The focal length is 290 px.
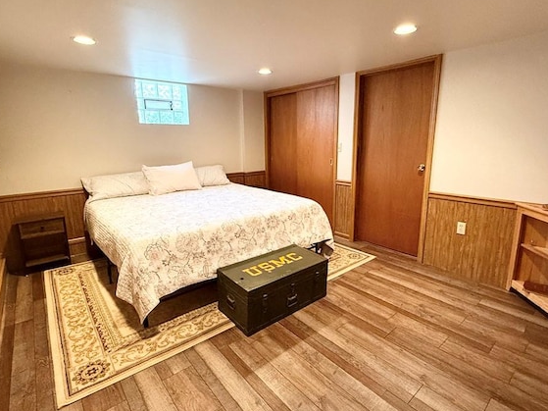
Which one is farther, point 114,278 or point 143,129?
point 143,129

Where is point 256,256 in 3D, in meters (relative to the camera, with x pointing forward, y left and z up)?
(2.43, 0.14, -0.42)

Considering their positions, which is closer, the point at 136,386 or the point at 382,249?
the point at 136,386

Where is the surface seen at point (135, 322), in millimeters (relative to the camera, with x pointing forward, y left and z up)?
(2105, 978, -824)

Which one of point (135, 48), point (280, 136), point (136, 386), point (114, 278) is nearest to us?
point (136, 386)

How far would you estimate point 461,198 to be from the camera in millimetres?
2658

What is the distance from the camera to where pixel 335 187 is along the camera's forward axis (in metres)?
3.80

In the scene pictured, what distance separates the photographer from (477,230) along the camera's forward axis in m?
2.60

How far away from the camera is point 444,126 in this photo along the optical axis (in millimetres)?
2679

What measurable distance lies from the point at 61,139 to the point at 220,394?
3089 mm

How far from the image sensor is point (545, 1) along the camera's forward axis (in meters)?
1.57

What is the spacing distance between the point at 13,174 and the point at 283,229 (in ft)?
9.16

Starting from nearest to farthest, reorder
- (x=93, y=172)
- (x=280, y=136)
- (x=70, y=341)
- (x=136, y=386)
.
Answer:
(x=136, y=386)
(x=70, y=341)
(x=93, y=172)
(x=280, y=136)

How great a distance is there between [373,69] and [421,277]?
218 cm

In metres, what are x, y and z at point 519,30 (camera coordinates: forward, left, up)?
(2.01, -1.73, 1.24)

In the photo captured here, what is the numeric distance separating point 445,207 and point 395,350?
1576mm

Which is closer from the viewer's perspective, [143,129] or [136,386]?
[136,386]

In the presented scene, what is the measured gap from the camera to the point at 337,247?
3.50 m

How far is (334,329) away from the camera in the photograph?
203cm

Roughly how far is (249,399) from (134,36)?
243cm

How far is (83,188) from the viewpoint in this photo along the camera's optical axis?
333 cm

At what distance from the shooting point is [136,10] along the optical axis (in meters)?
1.64

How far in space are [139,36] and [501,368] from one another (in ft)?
10.3
